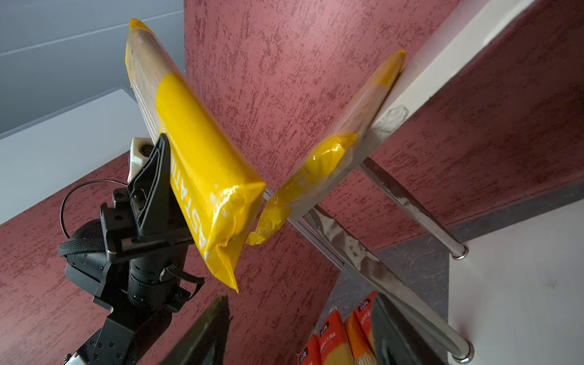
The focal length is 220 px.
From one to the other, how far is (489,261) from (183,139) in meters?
0.444

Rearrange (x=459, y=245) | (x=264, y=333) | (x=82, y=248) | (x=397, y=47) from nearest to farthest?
(x=82, y=248), (x=459, y=245), (x=397, y=47), (x=264, y=333)

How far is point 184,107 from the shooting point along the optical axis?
16.1 cm

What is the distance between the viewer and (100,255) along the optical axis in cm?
26.1

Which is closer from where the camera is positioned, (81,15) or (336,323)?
(336,323)

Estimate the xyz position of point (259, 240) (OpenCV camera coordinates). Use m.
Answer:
(-0.038, 0.064, 0.267)

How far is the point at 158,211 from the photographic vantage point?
20.0 centimetres

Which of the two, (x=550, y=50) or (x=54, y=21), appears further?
(x=54, y=21)

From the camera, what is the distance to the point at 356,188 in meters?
0.713

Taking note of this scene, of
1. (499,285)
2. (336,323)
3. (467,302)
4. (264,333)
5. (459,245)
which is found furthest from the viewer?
(264,333)

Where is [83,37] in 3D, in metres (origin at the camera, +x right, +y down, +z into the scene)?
(-1.379, -0.900, 1.513)

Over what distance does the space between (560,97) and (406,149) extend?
0.250 metres

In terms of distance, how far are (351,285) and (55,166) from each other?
108.5 cm

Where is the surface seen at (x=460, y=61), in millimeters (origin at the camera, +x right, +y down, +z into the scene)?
(97, -65, 126)

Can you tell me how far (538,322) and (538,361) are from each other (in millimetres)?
39

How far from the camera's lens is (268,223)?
0.238m

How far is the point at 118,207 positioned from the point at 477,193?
66.2cm

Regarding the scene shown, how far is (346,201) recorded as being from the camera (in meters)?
0.771

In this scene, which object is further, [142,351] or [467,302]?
[467,302]

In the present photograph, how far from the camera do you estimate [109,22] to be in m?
1.575

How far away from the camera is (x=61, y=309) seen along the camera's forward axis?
642 mm

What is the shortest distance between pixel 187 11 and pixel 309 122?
467mm

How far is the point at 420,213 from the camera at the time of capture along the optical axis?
391mm
